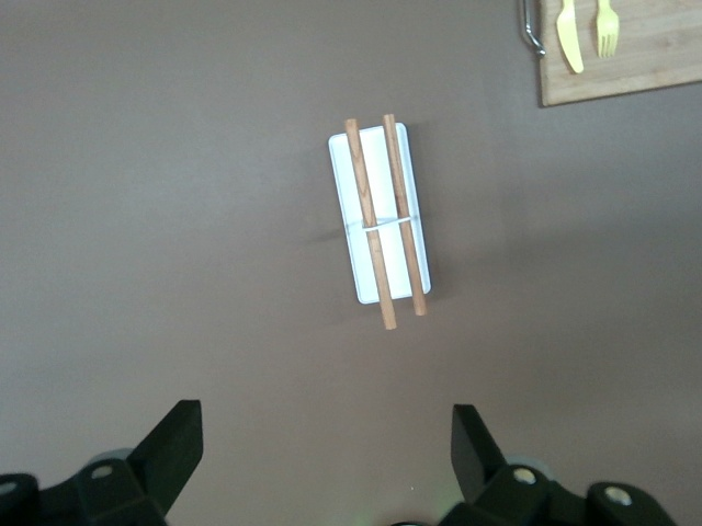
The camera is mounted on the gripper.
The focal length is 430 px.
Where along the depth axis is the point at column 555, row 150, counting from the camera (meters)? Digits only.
0.579
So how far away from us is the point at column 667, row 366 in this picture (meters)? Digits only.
0.637
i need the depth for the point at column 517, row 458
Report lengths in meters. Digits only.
0.672
